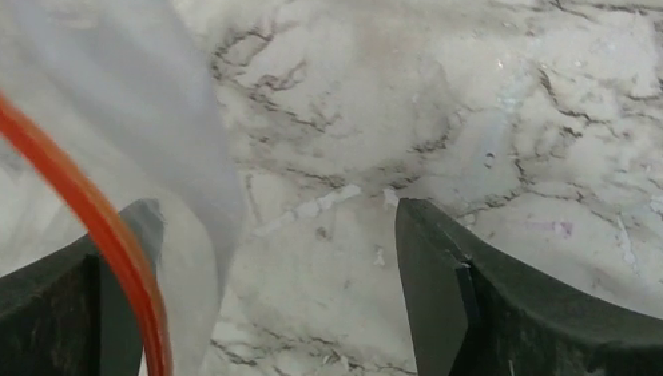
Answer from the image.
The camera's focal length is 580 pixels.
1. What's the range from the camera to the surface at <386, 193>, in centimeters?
Roughly 25.3cm.
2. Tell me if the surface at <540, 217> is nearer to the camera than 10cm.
no
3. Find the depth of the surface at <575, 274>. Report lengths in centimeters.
Looks like 21.7cm.
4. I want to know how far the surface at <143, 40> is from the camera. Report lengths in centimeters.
32.8cm or so.
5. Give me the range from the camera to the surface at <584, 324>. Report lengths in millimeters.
Roughly 72mm from the viewpoint.
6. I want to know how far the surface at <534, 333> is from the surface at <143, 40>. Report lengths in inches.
That's roughly 12.1in.
